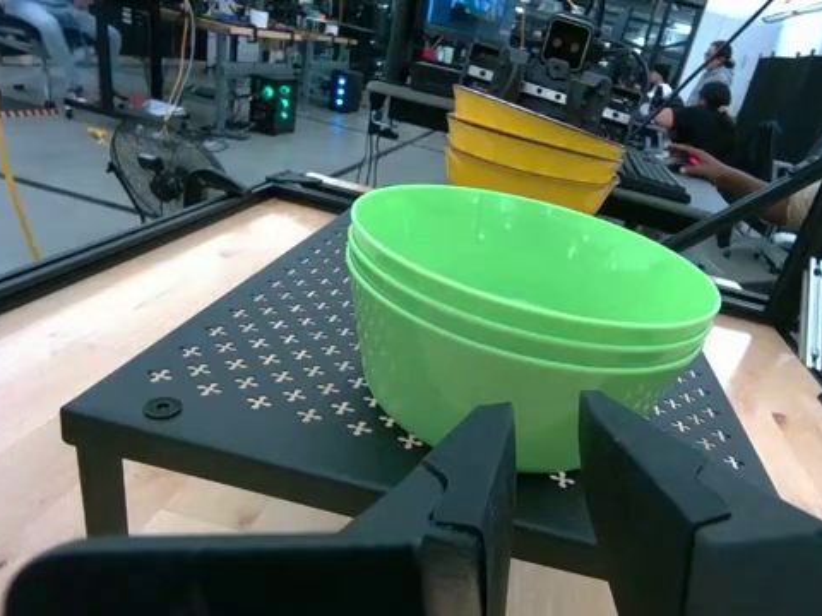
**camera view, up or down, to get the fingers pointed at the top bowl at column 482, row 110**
Up

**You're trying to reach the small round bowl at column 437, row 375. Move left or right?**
Left

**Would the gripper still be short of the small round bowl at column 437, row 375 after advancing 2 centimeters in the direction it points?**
Yes

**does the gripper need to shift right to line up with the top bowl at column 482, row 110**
No

